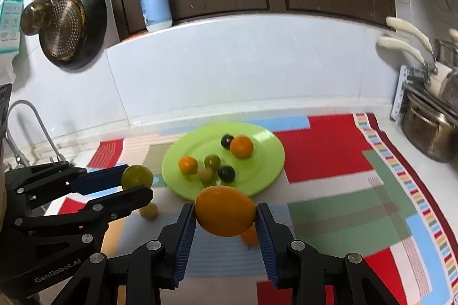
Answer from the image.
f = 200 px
From the camera's view, to reach the orange at pixel column 226, row 212, which way must the green fruit at pixel column 135, row 175 travel horizontally?
right
In terms of width, is the orange at pixel column 226, row 212 smaller than 50 millimeters? (Y/N)
Y.
